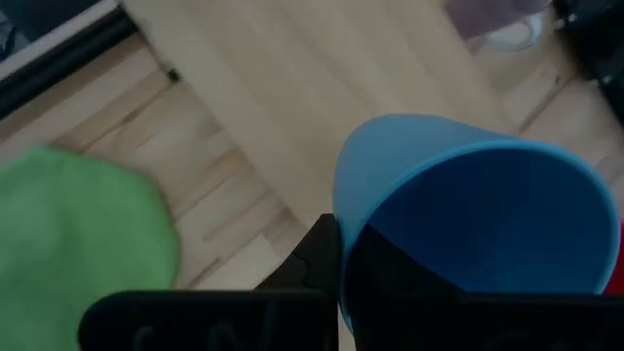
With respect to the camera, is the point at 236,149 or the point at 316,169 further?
the point at 236,149

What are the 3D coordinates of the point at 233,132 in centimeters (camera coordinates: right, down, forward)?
(-5.5, -3.1, 21.3)

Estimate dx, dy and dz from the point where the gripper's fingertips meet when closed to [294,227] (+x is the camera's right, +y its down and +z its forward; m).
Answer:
(-0.033, 0.038, 0.261)

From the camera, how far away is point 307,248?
7.8 cm

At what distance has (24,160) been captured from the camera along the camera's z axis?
292 mm

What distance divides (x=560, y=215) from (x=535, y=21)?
0.35 metres

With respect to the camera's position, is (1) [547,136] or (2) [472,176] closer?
(2) [472,176]

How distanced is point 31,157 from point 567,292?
400mm

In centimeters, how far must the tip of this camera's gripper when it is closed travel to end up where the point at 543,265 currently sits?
7.3

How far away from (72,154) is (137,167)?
61mm

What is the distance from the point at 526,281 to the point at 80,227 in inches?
14.43

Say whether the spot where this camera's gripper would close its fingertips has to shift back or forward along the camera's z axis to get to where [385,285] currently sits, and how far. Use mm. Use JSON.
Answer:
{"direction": "back", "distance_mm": 48}

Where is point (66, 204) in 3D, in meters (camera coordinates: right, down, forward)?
(-0.242, 0.025, 0.305)

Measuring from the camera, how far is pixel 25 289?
274 mm

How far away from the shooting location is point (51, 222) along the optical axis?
299 mm

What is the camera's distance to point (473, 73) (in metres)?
0.26

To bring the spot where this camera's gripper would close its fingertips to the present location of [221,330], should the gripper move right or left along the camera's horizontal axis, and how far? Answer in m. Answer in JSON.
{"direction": "left", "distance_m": 0.021}

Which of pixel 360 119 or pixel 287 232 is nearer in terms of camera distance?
pixel 360 119

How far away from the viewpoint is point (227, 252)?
1.155ft

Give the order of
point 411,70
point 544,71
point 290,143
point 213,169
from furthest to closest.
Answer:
1. point 544,71
2. point 213,169
3. point 411,70
4. point 290,143

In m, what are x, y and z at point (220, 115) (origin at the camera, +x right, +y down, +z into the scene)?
(-0.063, -0.042, 0.211)

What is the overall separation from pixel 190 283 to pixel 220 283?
3.2cm

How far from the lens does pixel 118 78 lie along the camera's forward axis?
1.058 ft

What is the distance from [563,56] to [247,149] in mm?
512

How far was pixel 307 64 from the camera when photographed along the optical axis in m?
0.23

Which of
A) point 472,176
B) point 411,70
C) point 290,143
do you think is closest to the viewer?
point 472,176

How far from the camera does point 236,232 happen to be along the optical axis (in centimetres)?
35.4
